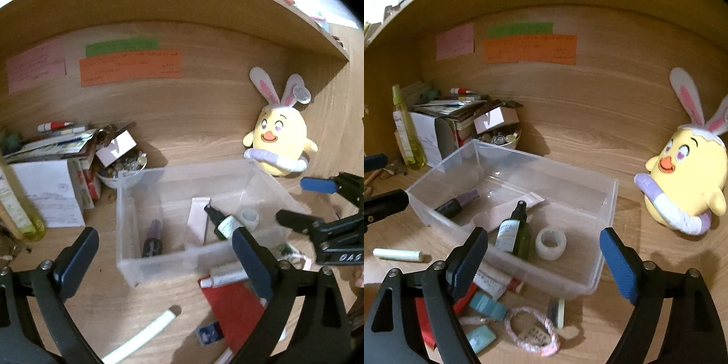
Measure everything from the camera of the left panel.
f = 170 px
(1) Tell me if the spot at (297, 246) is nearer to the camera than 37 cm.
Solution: Yes
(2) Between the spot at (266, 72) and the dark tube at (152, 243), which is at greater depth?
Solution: The spot at (266, 72)
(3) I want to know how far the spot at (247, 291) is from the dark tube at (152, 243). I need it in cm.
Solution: 14.4 cm
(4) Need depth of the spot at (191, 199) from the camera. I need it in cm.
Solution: 32.8 cm
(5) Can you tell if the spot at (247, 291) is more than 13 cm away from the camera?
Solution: Yes
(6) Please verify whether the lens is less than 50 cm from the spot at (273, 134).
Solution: Yes
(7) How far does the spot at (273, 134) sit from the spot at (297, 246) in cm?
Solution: 24.5 cm
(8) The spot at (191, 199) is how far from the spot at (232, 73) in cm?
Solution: 31.1 cm
